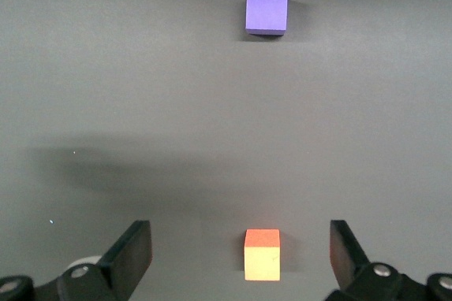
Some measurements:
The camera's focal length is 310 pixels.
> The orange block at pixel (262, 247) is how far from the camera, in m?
0.509 metres
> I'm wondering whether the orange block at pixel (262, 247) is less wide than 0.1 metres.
Yes
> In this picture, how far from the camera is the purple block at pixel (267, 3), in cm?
45.3 centimetres
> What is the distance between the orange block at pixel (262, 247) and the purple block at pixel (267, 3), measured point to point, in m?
0.391 metres
